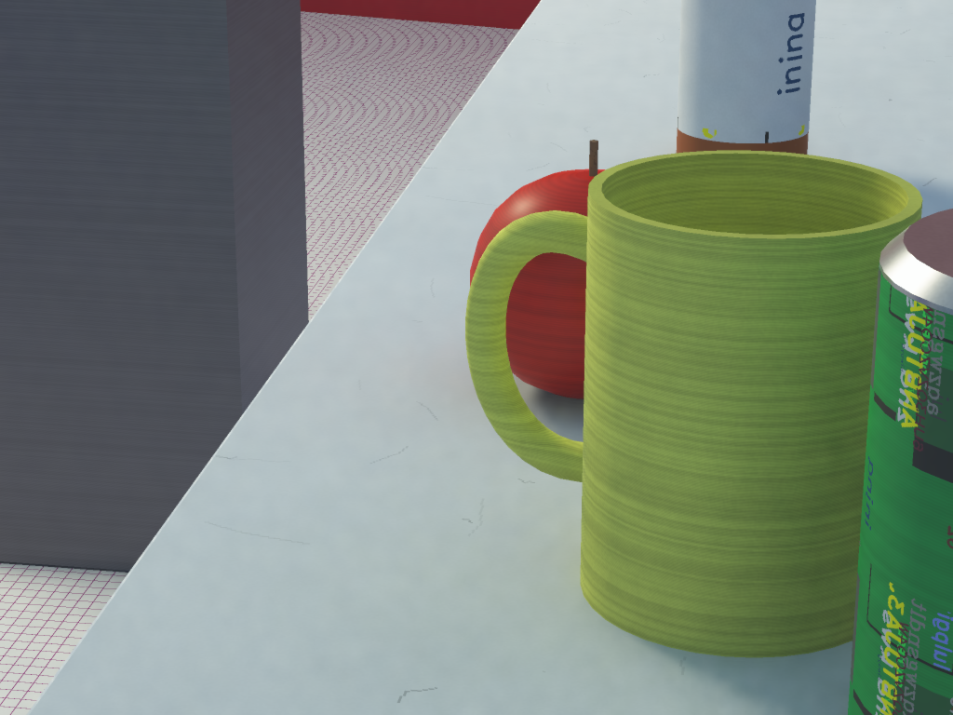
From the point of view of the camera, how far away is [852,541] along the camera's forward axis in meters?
0.47

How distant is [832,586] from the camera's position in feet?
1.54

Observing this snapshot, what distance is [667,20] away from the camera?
46.15 inches

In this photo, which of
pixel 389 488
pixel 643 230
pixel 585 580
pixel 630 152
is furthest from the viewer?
pixel 630 152

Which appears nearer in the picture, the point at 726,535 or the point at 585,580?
the point at 726,535

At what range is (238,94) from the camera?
182.2 cm

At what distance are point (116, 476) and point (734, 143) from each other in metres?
1.18

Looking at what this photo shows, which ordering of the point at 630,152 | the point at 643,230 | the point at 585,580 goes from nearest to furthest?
the point at 643,230 < the point at 585,580 < the point at 630,152

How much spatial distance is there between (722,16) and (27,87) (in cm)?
110.3

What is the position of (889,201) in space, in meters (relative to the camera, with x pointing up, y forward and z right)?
(0.036, 0.483, 0.094)

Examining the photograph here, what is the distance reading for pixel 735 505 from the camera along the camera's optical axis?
458 millimetres

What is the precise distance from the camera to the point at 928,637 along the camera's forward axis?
15.19 inches

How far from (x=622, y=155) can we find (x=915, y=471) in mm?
521

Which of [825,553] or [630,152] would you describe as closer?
[825,553]

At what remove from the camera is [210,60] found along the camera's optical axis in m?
1.79

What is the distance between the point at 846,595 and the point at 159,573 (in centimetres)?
16.3

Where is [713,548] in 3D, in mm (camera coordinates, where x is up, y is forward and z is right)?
(-42, 462, 52)

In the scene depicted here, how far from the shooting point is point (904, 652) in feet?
1.28

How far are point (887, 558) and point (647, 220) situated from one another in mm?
96

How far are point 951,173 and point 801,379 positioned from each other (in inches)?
17.32

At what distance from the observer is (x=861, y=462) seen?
1.516ft

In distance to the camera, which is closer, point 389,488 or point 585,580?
point 585,580

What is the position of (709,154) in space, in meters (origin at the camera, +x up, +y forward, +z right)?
(0.048, 0.503, 0.055)
